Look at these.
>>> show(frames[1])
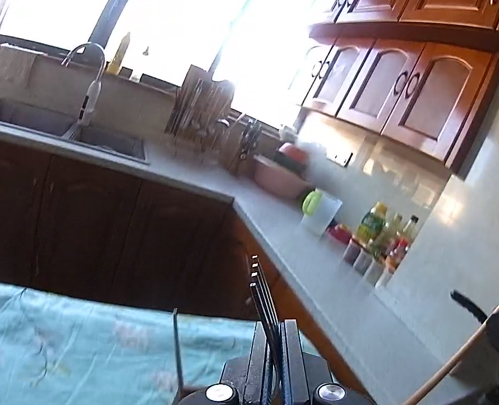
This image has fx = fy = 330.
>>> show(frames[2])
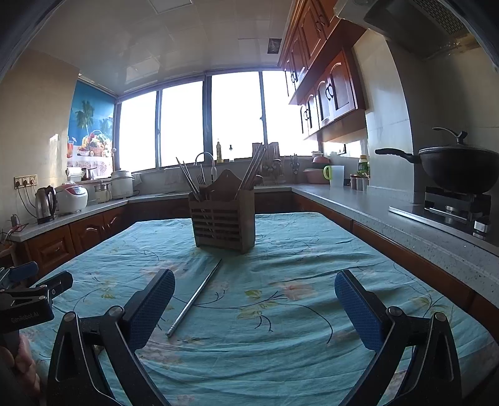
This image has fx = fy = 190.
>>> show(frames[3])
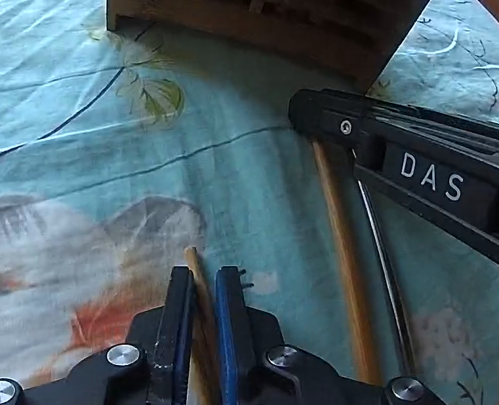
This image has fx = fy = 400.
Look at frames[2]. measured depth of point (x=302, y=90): 1.46 metres
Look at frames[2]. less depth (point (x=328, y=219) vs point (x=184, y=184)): Point (x=328, y=219)
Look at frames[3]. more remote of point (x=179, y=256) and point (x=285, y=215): Point (x=285, y=215)
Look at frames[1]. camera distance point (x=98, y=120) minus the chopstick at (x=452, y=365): 1.27 metres
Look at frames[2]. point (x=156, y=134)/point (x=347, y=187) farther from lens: Point (x=156, y=134)
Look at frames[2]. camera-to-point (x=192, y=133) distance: 2.08 metres
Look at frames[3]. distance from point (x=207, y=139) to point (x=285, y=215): 0.04 metres
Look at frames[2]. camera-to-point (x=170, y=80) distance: 1.88 metres
